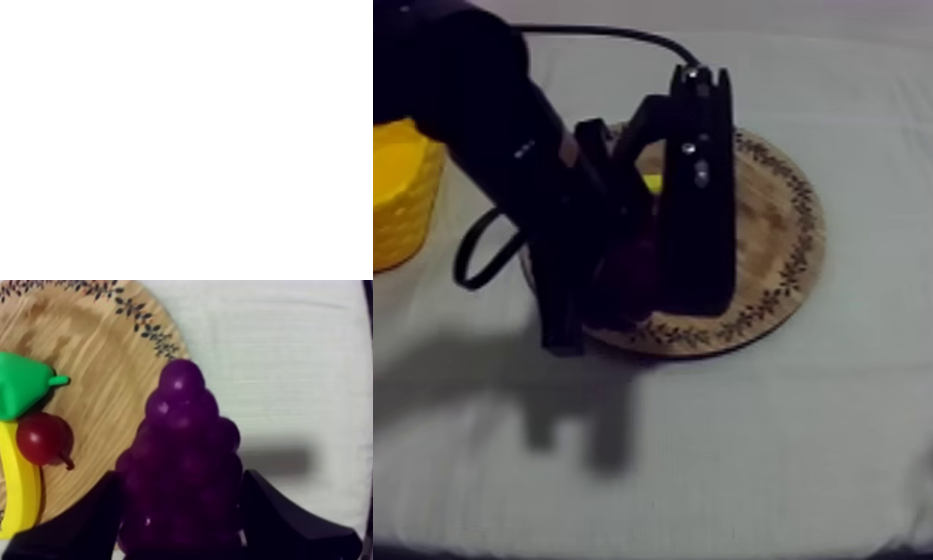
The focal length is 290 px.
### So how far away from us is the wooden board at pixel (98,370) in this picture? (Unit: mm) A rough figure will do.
The wooden board at pixel (98,370) lies at roughly 266 mm from the camera.

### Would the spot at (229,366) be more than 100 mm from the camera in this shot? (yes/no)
yes

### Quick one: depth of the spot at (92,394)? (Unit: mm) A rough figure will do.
The range from the camera to the spot at (92,394) is 270 mm.

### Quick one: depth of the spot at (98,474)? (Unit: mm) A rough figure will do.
The image puts the spot at (98,474) at a depth of 277 mm.

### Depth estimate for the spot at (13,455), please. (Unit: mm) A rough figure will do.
The camera is separated from the spot at (13,455) by 246 mm.

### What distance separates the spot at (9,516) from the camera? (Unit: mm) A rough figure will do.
The estimated depth of the spot at (9,516) from the camera is 252 mm.

